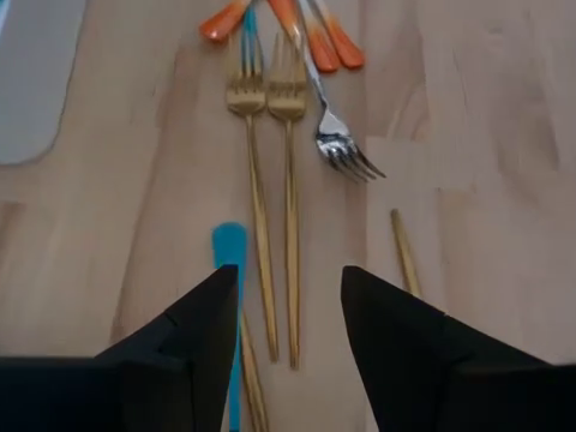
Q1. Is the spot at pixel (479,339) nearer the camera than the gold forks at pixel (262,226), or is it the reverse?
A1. The spot at pixel (479,339) is closest.

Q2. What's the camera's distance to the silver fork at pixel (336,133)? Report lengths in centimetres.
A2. Maybe 26.7 cm.

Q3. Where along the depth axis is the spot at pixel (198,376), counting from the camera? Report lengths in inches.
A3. Looks like 2.4 in.

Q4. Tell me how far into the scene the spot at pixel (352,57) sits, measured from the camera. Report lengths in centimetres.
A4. Roughly 29.4 cm from the viewpoint.

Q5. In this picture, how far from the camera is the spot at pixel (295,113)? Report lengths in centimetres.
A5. Depth: 26.9 cm.

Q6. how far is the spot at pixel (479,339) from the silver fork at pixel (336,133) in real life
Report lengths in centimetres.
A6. About 21.3 cm, straight-line.

